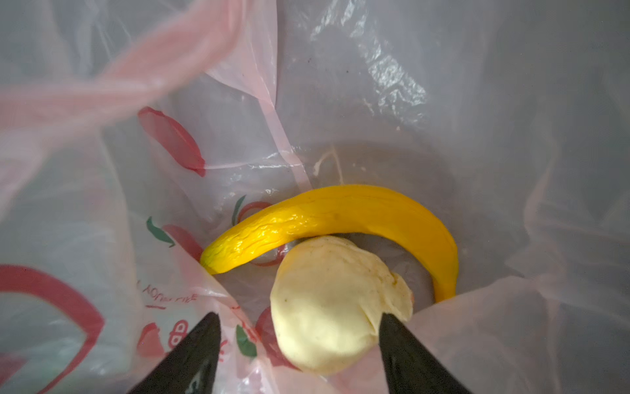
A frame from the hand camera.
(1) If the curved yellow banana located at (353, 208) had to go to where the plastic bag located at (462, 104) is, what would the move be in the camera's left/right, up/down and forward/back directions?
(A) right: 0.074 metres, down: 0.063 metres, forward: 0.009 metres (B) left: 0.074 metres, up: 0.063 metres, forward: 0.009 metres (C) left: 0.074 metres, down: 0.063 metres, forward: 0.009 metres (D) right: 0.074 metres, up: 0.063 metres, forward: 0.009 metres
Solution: D
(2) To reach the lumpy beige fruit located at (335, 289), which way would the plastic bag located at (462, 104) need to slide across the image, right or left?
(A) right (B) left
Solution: B
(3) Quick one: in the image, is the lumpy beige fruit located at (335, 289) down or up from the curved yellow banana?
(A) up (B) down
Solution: B
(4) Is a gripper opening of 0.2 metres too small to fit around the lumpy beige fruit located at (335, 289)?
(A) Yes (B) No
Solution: B
